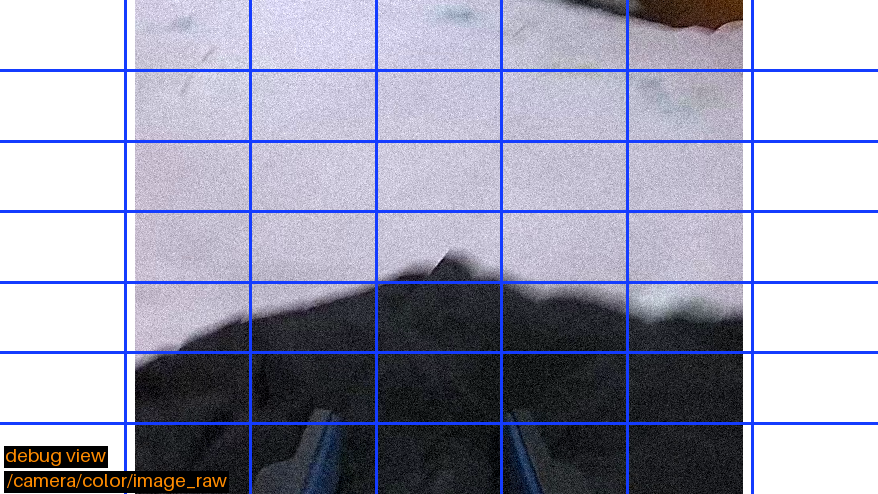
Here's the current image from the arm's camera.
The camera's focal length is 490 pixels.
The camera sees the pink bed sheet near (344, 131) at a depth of 32.0 cm.
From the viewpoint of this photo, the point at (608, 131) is 42.1 cm away.
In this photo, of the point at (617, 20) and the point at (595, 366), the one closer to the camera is the point at (595, 366).
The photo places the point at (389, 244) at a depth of 24.8 cm.
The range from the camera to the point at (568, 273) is 26.3 cm.
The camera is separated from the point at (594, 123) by 42.7 cm.
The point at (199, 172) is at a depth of 25.8 cm.
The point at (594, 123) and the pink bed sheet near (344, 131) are 23.4 cm apart.
